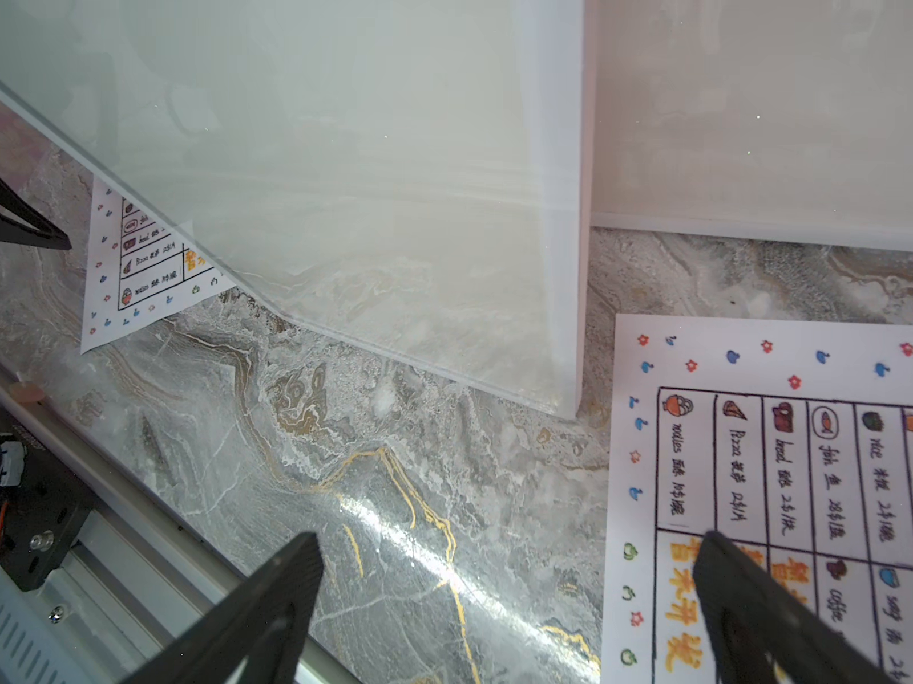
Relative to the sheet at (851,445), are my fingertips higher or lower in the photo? lower
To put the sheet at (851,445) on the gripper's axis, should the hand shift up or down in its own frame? down
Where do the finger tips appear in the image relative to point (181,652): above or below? above
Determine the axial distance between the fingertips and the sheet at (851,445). roughly 9.0 cm
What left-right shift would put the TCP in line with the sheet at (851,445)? right 17.5 cm
